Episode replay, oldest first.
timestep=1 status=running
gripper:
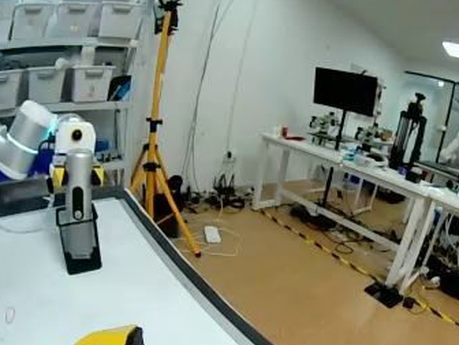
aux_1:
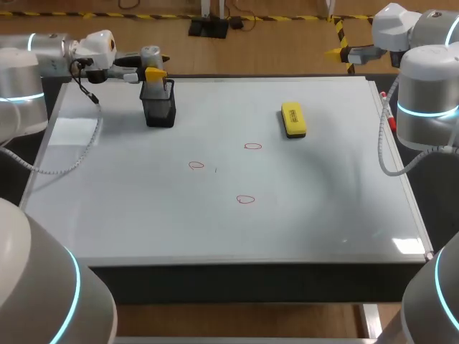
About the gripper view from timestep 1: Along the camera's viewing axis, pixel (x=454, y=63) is 3.88 m out.
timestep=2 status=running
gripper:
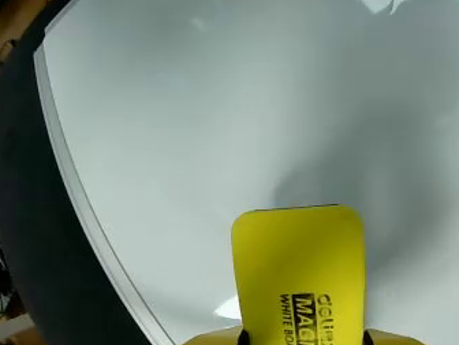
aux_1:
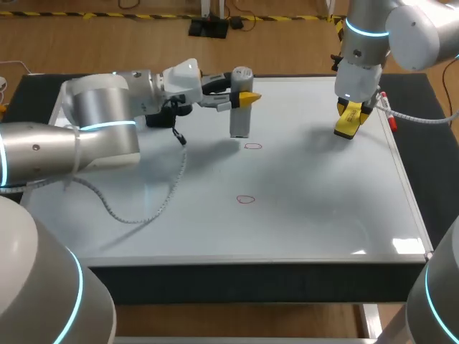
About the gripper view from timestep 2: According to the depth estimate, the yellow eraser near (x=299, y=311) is 0.09 m from the camera.
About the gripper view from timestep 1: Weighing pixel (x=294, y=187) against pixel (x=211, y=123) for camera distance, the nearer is pixel (x=211, y=123).
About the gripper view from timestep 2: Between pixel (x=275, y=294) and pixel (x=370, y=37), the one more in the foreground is pixel (x=275, y=294).
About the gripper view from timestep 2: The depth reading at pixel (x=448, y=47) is 0.14 m.
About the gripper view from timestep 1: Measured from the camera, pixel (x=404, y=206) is 3.45 m away.
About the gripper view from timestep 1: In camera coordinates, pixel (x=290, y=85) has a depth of 3.37 m.
